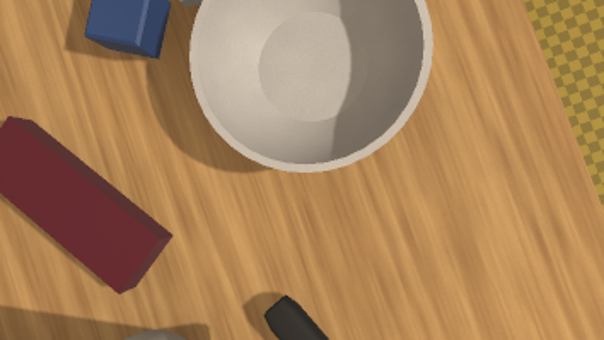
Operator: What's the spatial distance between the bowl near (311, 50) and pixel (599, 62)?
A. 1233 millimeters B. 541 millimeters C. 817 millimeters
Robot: C.
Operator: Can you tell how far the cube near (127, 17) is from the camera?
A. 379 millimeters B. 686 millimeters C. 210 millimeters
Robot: C.
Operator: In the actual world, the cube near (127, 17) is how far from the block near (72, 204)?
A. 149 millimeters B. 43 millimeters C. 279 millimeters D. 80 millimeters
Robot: D.
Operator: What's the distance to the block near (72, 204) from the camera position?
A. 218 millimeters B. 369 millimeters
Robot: A.
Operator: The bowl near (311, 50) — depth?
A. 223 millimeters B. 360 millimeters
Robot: A.
